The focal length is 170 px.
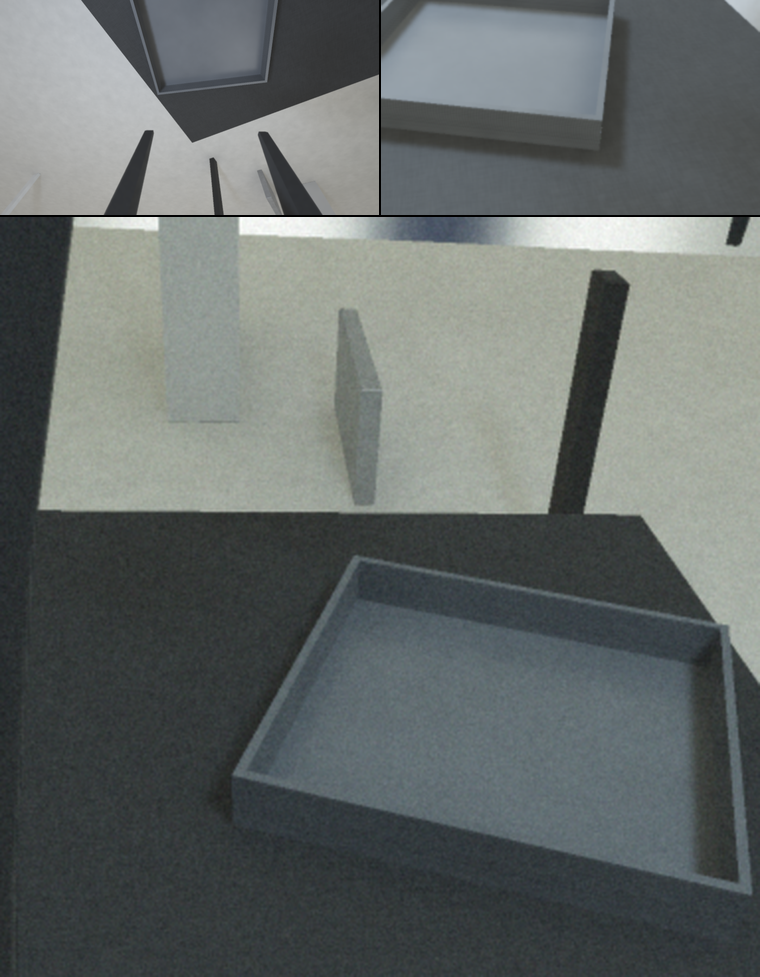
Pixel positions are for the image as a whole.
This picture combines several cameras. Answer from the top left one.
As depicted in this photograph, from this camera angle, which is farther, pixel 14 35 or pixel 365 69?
pixel 14 35

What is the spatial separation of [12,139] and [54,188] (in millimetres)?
876

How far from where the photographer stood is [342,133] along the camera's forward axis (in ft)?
5.124

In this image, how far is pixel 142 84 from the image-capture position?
4.266 ft

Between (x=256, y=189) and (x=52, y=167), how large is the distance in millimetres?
2391

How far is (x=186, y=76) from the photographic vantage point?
0.443m

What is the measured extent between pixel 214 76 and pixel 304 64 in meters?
0.217

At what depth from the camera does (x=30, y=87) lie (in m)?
1.330

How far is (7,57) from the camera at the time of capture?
1193 mm

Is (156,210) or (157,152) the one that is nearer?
(157,152)

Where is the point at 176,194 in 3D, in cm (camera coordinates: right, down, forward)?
(-17.0, 111.3, 223.4)

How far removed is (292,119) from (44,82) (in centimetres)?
199.9

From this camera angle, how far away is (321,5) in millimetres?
349

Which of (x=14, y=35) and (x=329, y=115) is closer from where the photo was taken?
(x=14, y=35)

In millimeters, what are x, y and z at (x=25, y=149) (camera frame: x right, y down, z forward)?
(-1654, 419, 1759)

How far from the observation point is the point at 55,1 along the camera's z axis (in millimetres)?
993

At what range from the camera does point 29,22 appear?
1.061 meters

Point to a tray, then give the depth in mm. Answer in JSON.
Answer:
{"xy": [206, 42], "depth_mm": 392}
